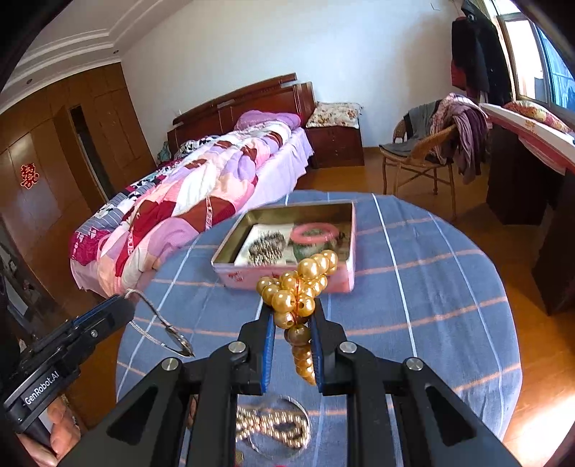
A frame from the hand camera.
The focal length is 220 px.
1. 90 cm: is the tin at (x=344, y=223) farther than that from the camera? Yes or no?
no
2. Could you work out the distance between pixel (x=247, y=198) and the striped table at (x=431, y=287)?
82.5 cm
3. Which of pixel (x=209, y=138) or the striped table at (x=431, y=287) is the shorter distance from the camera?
the striped table at (x=431, y=287)
